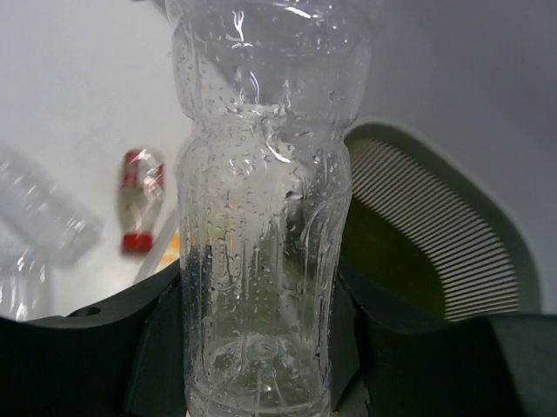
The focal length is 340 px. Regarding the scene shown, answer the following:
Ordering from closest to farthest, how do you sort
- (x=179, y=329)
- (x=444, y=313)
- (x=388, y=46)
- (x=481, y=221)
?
1. (x=179, y=329)
2. (x=481, y=221)
3. (x=444, y=313)
4. (x=388, y=46)

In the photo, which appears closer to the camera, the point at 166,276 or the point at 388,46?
the point at 166,276

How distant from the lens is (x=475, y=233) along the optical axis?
0.37 metres

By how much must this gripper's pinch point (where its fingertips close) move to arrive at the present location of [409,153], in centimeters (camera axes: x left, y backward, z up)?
(-14.0, -19.9, 7.9)

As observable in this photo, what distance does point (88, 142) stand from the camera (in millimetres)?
518

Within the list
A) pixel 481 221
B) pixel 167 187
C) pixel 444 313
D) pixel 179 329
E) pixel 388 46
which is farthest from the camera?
pixel 167 187

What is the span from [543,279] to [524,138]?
0.19 m

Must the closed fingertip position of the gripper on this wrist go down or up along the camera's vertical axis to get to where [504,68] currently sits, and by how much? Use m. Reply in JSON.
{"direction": "up", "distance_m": 0.187}

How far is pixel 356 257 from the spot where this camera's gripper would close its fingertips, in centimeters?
35.2

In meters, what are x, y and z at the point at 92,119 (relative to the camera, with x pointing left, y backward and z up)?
(0.296, -0.538, 0.150)

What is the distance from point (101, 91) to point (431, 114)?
0.52 metres

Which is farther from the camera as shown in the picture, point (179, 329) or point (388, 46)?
point (388, 46)

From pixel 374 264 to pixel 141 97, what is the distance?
479 millimetres

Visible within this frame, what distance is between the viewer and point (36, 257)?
1.386 feet

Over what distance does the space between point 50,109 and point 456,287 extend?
24.44 inches

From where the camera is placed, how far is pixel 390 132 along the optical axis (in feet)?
1.09

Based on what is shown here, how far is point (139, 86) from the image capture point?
1.974 ft

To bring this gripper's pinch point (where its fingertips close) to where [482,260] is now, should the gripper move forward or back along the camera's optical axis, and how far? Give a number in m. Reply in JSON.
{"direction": "forward", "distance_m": 0.222}

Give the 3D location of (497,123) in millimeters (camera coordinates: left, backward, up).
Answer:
(-278, -428, 114)

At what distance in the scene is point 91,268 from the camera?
1.451ft

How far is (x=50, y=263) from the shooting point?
42.6 centimetres

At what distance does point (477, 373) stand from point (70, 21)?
784 mm

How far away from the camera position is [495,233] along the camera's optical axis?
0.36 metres

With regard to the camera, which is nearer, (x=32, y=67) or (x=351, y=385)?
(x=351, y=385)

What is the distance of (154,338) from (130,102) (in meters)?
0.59

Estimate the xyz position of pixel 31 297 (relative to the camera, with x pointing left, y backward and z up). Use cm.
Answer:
(29.5, -40.3, -10.0)

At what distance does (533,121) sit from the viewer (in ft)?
1.32
